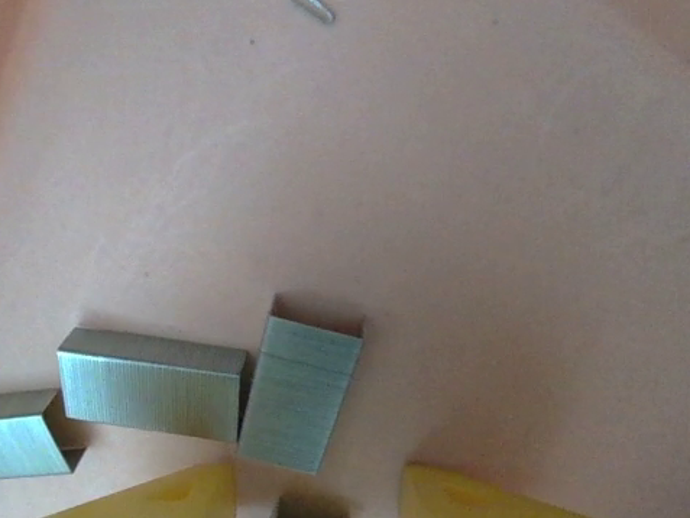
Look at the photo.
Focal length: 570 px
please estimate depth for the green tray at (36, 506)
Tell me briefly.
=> I can't find the green tray in this picture.
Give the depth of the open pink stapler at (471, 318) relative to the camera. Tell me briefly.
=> I can't answer that: there isn't an open pink stapler in the photo.
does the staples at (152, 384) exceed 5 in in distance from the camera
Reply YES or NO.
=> NO
